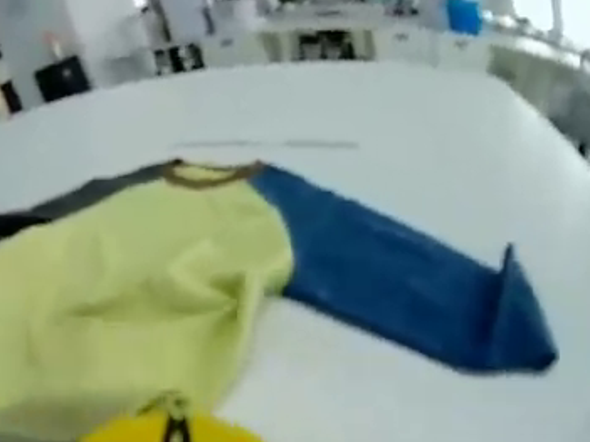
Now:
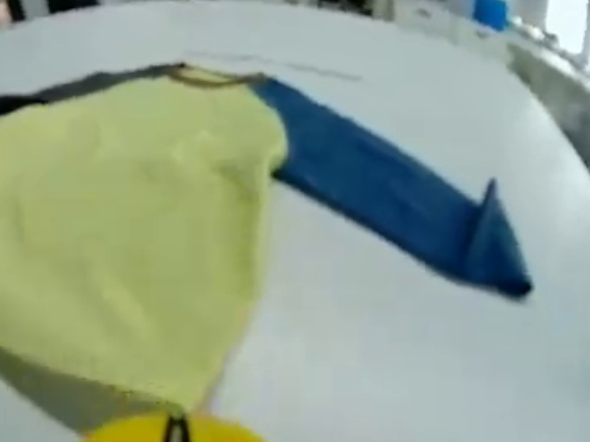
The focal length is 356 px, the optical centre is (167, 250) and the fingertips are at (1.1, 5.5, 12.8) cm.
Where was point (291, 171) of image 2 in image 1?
[298, 283]
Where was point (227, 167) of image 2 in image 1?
[230, 281]
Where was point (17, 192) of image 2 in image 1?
[27, 318]
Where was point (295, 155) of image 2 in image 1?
[300, 260]
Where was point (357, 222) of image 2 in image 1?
[369, 330]
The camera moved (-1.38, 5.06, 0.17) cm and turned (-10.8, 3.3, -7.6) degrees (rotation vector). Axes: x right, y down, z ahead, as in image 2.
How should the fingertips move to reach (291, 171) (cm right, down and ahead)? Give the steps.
Match in image 1: (298, 283)
Lens distortion: too large to triangulate
Depth ≈ 27.2 cm
Right of the camera ≈ 10.1 cm
Down from the camera ≈ -6.4 cm
Offset = (right, down, depth) − fingertips = (10.1, -6.4, 27.2) − (1.1, 5.5, 12.8) = (9.0, -11.9, 14.4) cm
Between the fingers? no
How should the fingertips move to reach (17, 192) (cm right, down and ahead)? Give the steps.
Match in image 1: (27, 318)
Lens distortion: too large to triangulate
Depth ≈ 30.8 cm
Right of the camera ≈ -14.0 cm
Down from the camera ≈ -5.4 cm
Offset = (right, down, depth) − fingertips = (-14.0, -5.4, 30.8) − (1.1, 5.5, 12.8) = (-15.1, -10.9, 18.0) cm
Between the fingers? no
